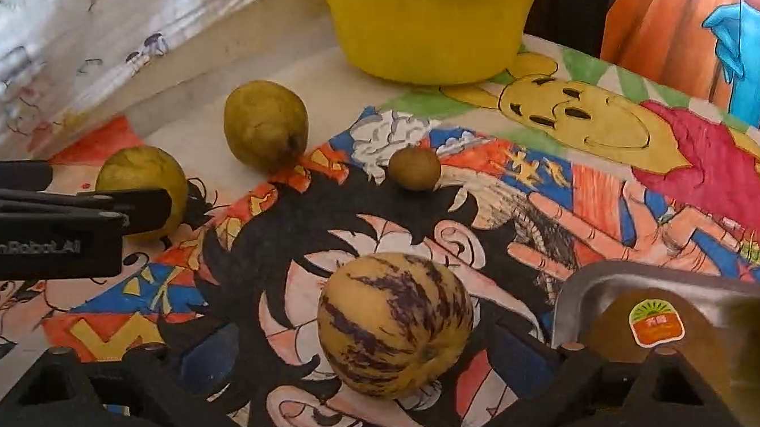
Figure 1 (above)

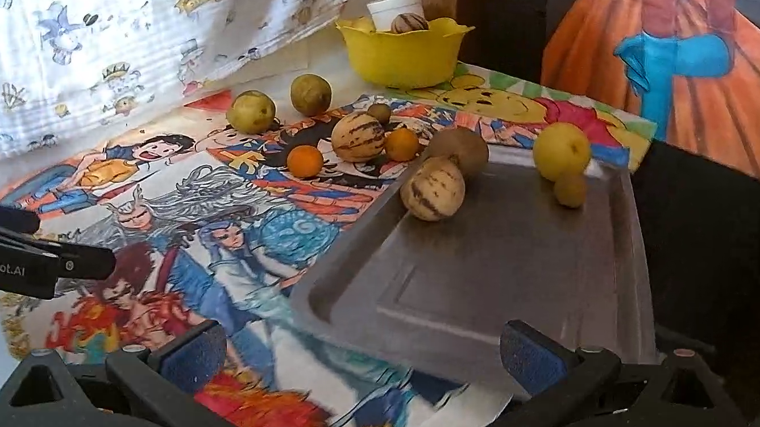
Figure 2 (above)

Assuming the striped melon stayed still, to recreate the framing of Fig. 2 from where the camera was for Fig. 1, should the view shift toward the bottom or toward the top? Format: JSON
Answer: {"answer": "toward the bottom"}
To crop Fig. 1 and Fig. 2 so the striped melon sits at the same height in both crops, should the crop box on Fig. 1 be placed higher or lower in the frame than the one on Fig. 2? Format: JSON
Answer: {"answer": "lower"}
